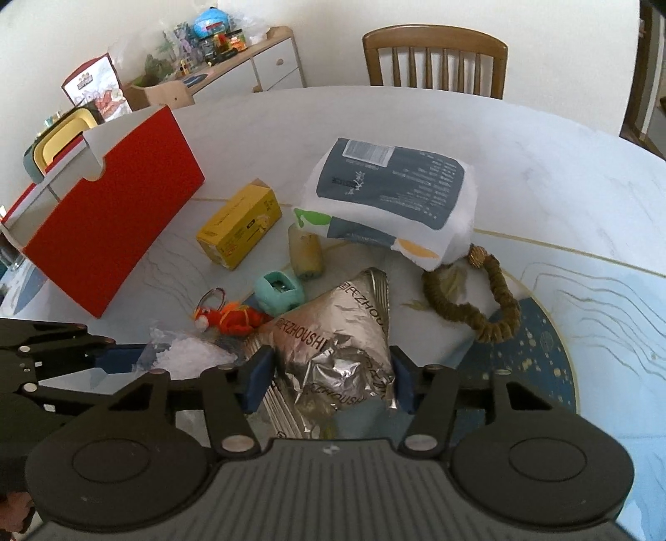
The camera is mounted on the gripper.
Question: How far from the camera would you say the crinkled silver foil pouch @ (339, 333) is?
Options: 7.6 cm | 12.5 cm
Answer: 12.5 cm

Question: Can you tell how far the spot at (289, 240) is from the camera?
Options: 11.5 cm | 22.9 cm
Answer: 22.9 cm

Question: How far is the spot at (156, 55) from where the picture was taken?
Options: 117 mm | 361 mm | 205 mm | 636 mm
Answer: 636 mm

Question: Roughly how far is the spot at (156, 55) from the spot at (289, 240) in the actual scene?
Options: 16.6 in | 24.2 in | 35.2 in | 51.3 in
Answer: 35.2 in

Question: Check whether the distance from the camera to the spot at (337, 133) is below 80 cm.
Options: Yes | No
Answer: Yes

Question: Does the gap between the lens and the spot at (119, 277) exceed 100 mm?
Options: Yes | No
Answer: Yes

